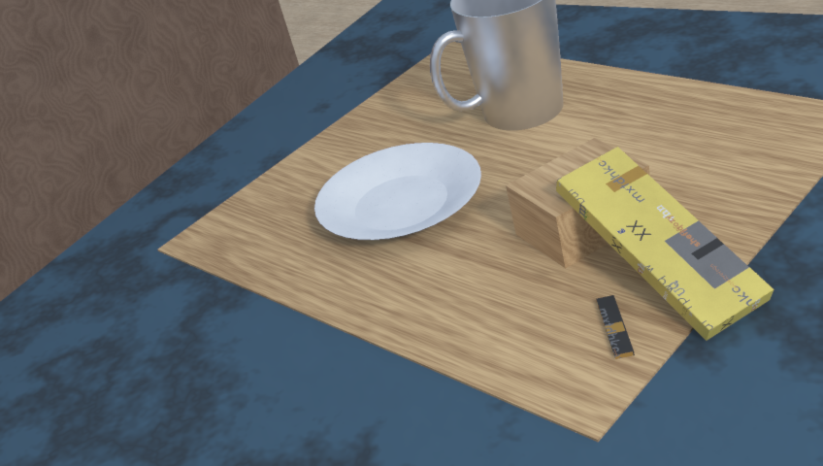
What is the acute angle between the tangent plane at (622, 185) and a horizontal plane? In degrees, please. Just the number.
20
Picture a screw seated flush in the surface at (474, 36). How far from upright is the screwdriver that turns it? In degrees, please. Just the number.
87
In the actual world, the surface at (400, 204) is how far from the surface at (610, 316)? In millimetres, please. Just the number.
256
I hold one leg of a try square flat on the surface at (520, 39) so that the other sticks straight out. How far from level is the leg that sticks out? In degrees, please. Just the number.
4
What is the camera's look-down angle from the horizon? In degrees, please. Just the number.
34
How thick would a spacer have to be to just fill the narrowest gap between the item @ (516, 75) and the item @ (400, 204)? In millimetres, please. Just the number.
41
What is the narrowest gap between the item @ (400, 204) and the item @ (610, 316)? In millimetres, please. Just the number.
161
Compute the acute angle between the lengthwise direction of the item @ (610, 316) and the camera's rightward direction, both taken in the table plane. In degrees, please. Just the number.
87
